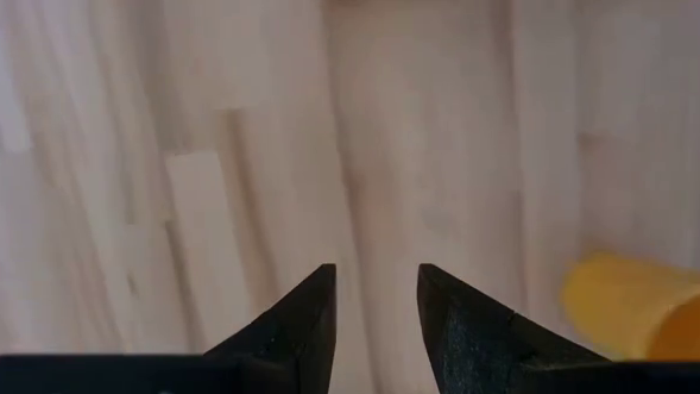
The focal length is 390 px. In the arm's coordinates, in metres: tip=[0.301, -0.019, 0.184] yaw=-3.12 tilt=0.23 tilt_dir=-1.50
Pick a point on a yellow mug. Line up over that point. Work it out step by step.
Yellow mug: pixel (645, 307)
Where the gripper would land: (365, 213)
Gap right in the image ≈ 0.165 m
Gap up in the image ≈ -0.049 m
Image right, in the arm's axes = (cos(yaw), sin(yaw)) = (cos(-3.12), sin(-3.12)) = (-1.000, -0.022)
Image up, in the arm's axes = (-sin(yaw), cos(yaw)) = (0.022, -1.000)
Move = gap right * image right + gap up * image up = 0.165 * (-1.000, -0.022) + (-0.049) * (0.022, -1.000) = (-0.166, 0.045) m
Target = tip + move = (0.301, -0.019) + (-0.166, 0.045) = (0.135, 0.026) m
Length of the move = sqrt((-0.166)^2 + 0.045^2) = 0.172 m
Lined up to begin with (within 0.02 m)? 0.172 >= 0.02, so no
